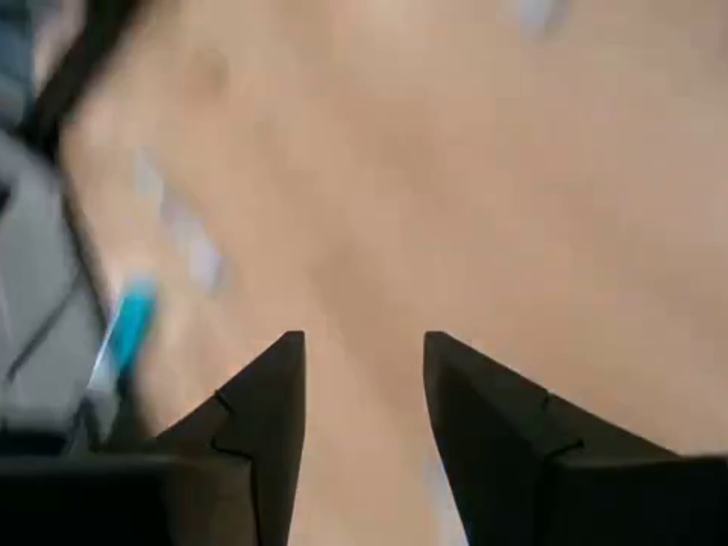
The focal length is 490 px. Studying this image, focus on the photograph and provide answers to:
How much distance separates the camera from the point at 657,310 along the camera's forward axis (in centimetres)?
23.2

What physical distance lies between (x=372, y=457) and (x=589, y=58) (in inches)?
9.89

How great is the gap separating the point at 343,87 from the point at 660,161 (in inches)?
8.18

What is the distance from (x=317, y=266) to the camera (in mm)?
335

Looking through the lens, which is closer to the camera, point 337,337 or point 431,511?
point 431,511

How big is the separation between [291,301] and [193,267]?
11.1 centimetres

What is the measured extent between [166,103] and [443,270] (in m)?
0.34

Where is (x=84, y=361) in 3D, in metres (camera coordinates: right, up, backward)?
(-0.264, -0.084, -0.442)

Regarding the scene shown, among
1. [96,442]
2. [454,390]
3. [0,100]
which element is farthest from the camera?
[0,100]

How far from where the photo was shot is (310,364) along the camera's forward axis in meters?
0.32

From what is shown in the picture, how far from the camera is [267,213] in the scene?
37.0cm

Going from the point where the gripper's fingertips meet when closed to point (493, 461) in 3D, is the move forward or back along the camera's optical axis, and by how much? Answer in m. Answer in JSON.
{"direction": "back", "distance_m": 0.035}

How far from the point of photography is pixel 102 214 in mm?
487

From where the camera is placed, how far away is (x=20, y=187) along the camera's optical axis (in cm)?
52.6

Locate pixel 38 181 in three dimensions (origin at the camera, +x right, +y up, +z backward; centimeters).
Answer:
(-37.8, 10.7, -53.9)

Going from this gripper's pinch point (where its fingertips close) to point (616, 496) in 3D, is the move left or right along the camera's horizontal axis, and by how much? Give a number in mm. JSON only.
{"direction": "right", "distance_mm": 23}

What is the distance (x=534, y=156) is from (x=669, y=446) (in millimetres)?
153

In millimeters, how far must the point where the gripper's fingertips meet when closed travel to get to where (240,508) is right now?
61

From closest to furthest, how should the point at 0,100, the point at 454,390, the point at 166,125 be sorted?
the point at 454,390 → the point at 166,125 → the point at 0,100

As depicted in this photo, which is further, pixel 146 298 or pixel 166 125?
pixel 166 125

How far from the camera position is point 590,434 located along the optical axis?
6.5cm

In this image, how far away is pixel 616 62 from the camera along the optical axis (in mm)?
265

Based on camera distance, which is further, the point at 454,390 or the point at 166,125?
the point at 166,125

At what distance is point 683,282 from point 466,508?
193 millimetres

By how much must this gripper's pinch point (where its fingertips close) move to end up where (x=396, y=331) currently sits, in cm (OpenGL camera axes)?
(1.7, -1.7, -18.6)

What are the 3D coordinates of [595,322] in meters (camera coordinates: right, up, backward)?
(0.110, -0.023, -0.243)

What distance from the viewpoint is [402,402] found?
28.6cm
